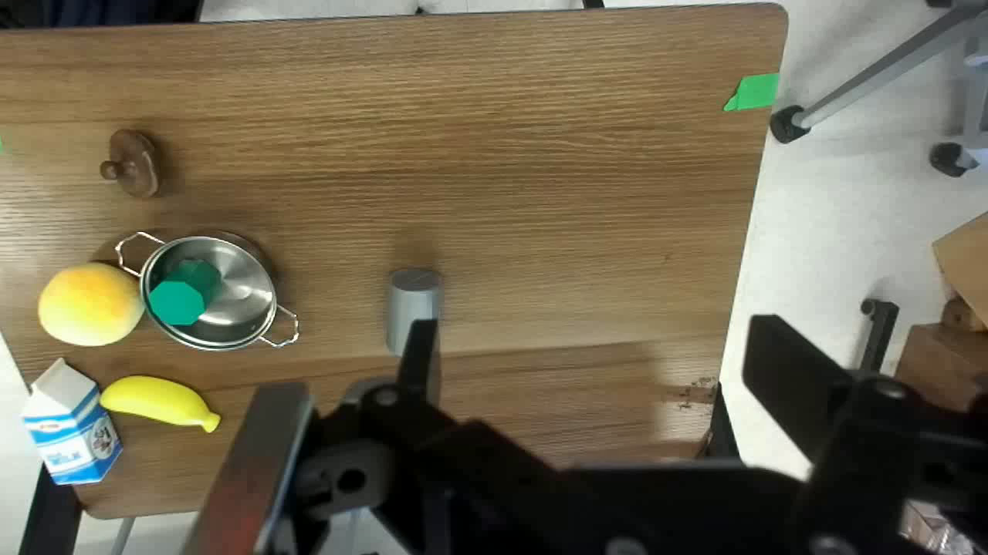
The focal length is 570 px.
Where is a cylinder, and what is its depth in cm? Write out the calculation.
Pixel: (417, 284)
Edges: (386, 311), (440, 313)
Apparent size = sqrt((440 - 386)^2 + (313 - 311)^2) = 54 px
Real size: about 4.3 cm
Depth = focal length * real size / apparent size = 570 * 4.3 / 54 = 45.4 cm
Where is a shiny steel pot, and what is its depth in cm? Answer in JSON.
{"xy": [235, 322], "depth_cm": 46.5}
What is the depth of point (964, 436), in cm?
11.0
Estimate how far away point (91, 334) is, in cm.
40.5
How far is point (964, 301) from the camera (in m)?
1.36
